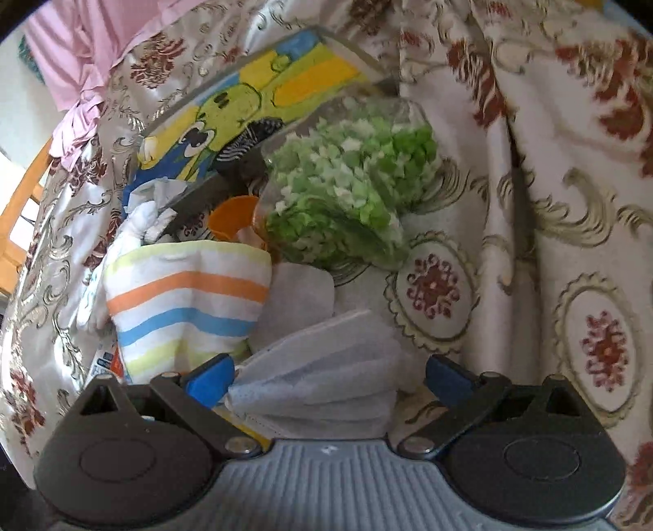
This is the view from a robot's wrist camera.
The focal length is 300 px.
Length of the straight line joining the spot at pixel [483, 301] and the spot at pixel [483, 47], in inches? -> 9.9 inches
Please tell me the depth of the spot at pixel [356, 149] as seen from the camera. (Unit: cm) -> 19.4 centimetres
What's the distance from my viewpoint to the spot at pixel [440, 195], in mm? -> 206 millimetres
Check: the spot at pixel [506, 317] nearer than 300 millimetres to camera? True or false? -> True
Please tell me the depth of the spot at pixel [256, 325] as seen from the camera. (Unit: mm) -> 187 millimetres
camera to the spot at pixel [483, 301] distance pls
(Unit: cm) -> 13.9 centimetres
